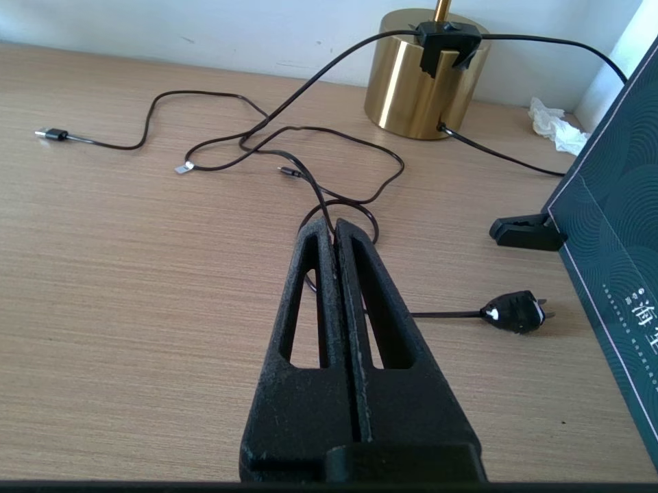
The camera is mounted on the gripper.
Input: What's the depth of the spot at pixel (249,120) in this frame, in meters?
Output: about 0.489 m
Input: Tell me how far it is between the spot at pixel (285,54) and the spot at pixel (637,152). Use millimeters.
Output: about 390 mm
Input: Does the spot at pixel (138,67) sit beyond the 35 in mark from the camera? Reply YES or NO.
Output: NO
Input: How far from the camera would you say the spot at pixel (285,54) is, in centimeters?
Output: about 54.8 cm
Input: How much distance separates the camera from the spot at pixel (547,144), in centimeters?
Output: about 52.9 cm
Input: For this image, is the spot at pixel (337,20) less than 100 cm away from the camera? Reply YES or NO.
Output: YES
